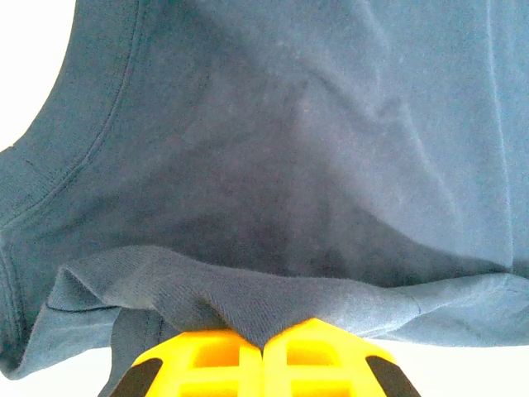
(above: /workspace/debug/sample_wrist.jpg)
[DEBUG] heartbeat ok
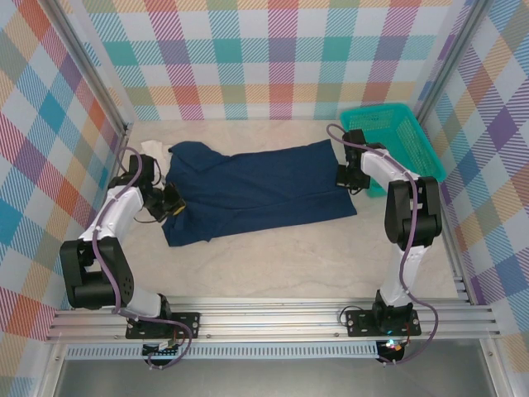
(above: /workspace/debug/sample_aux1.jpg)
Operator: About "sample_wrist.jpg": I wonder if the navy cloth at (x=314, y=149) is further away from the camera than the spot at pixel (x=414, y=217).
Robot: no
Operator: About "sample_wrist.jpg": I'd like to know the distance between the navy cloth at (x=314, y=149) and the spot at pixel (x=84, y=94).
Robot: distance from the navy cloth at (x=314, y=149) to the spot at pixel (x=84, y=94) is roughly 124 mm
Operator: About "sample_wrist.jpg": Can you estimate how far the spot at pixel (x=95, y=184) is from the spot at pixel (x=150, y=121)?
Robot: The vector from the spot at pixel (x=150, y=121) to the spot at pixel (x=95, y=184) has a length of 38 mm.
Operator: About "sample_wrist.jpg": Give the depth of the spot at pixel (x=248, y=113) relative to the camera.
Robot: The camera sees the spot at pixel (x=248, y=113) at a depth of 172 mm.
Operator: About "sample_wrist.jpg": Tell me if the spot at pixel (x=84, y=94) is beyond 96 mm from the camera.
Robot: yes
